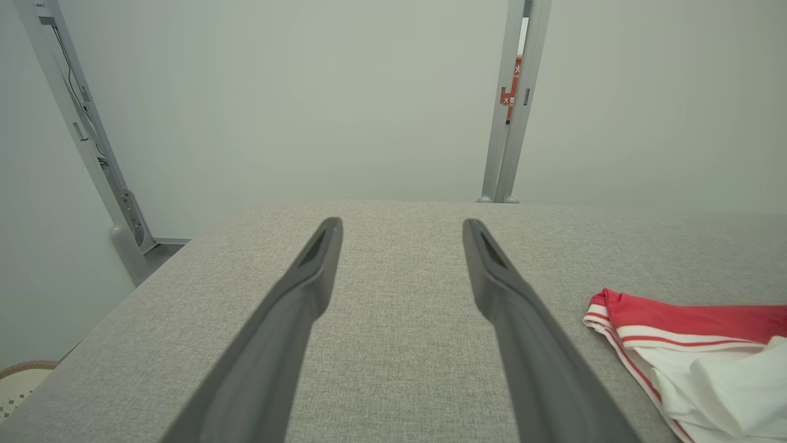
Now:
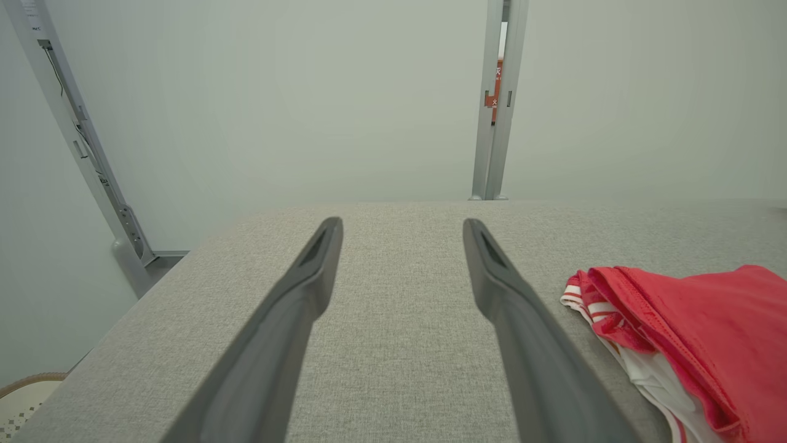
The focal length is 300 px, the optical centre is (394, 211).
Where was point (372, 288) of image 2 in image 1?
[377, 296]
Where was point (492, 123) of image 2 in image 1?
[506, 121]
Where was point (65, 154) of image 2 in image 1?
[64, 136]
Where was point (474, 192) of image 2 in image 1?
[484, 193]
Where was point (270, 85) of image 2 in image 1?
[277, 73]
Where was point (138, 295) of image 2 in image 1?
[134, 283]
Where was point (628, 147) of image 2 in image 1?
[648, 153]
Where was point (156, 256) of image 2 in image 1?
[156, 243]
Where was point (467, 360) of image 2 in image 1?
[480, 385]
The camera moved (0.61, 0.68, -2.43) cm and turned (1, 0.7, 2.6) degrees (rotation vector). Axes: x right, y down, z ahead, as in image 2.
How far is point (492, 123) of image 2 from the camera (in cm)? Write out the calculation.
Same point in image 1: (506, 121)
Lens distortion: small
With the camera's turn undone = (506, 121) rotated by (-1, -0.7, -2.6) degrees = (497, 122)
Shift in x = 497 - 492 = 5 px, too small to triangulate
Depth ≈ 72.3 cm
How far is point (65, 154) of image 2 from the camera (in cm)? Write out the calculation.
Same point in image 1: (64, 136)
Lens distortion: too large to triangulate
Depth ≈ 52.6 cm
